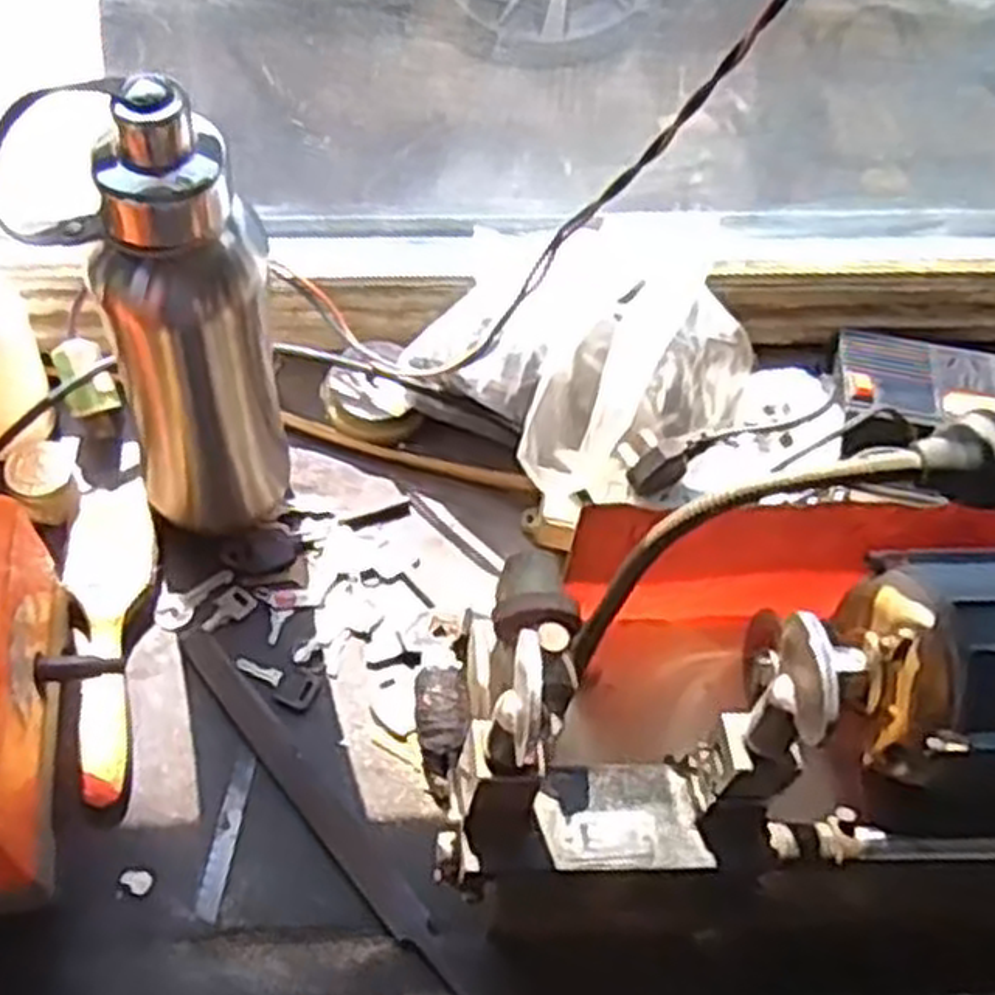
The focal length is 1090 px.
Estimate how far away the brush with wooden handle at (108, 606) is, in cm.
58.5
